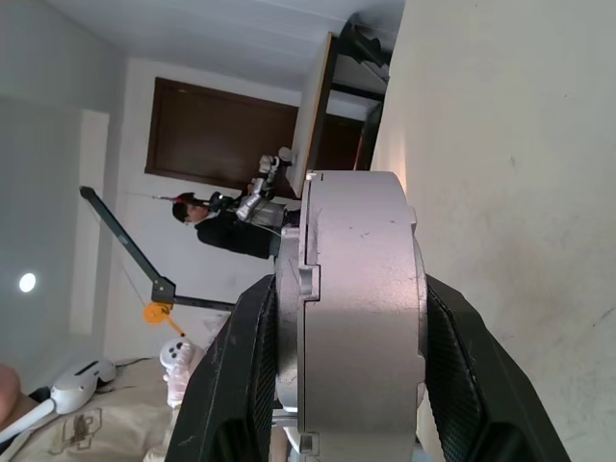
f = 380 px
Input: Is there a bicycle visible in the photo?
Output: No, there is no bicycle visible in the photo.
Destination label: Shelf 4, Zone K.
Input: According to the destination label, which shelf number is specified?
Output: The destination label specifies shelf 4.
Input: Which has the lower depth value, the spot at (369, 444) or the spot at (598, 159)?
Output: the spot at (369, 444)
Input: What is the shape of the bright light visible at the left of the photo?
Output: The bright light appears round.
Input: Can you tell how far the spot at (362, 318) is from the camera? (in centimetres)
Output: 7.7 centimetres
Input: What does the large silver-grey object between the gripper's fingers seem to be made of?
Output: Metal or metallic-finished plastic
